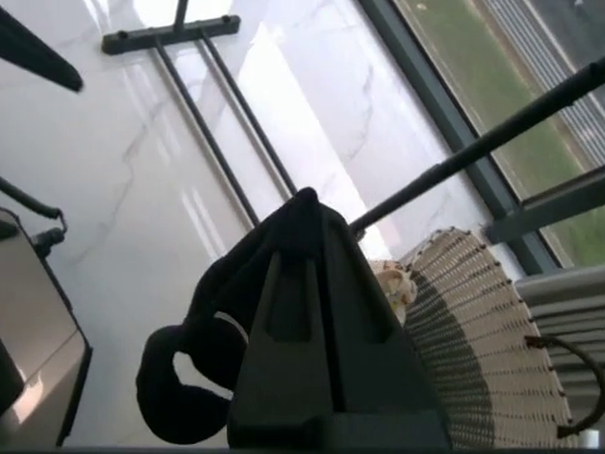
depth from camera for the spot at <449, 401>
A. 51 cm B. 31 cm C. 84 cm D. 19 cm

C

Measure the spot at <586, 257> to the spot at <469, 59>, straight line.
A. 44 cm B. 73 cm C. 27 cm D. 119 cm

B

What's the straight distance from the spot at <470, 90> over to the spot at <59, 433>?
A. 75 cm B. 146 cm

B

